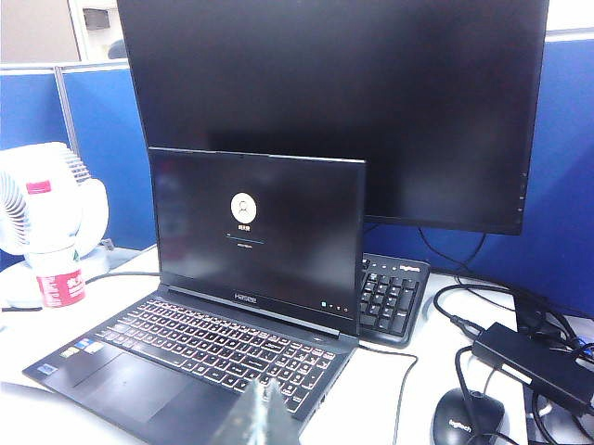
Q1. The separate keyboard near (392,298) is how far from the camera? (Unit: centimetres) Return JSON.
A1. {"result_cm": 61.0}

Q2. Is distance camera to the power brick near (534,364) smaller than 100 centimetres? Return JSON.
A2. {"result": true}

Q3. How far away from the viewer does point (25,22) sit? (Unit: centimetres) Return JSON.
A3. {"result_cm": 321.4}

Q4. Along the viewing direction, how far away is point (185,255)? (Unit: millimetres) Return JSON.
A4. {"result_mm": 669}

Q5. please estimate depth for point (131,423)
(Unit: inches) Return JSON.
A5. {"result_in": 17.5}

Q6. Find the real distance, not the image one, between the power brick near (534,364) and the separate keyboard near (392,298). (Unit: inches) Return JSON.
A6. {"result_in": 7.5}

